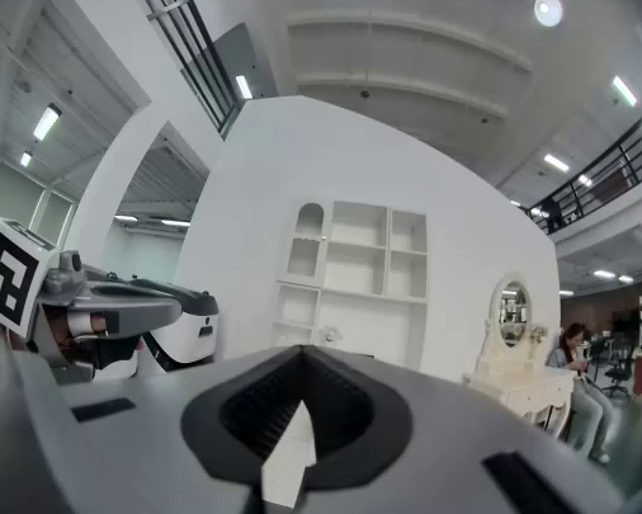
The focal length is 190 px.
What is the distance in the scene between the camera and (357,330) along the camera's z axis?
52.78 inches

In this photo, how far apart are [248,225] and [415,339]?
1592 mm

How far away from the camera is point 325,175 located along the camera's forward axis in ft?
5.53

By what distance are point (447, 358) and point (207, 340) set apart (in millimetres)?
1736

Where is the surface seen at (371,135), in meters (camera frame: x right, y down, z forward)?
(0.556, -1.301, 1.820)

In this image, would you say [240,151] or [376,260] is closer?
[376,260]

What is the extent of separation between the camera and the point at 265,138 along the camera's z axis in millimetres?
1876

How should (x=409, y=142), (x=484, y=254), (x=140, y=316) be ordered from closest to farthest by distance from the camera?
(x=140, y=316)
(x=484, y=254)
(x=409, y=142)

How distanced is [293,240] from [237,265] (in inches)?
23.21

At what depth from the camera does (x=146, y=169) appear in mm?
2009

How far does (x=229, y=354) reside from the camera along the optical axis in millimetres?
1318

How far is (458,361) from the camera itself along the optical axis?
4.079 feet

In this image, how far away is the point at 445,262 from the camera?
143.7 cm

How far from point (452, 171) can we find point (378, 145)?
81.0cm

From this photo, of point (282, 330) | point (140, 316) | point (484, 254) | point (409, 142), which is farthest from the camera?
point (409, 142)

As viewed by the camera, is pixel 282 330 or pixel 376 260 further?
pixel 376 260

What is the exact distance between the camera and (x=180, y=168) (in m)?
1.93

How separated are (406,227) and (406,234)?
2.10 inches

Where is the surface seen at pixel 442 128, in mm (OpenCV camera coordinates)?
(3133, -3205, 3888)

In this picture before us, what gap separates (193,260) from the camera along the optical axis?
1542mm

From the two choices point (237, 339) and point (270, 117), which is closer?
point (237, 339)

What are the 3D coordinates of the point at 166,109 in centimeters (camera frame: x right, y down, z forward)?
(-129.6, -126.3, 107.5)

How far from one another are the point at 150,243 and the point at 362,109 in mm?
6170
